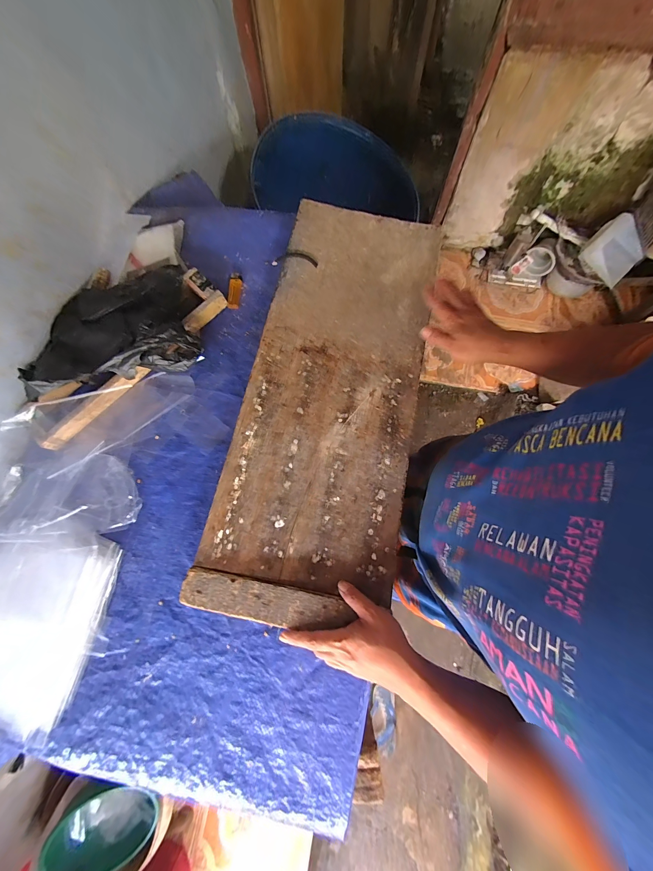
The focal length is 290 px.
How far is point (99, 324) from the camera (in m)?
0.520
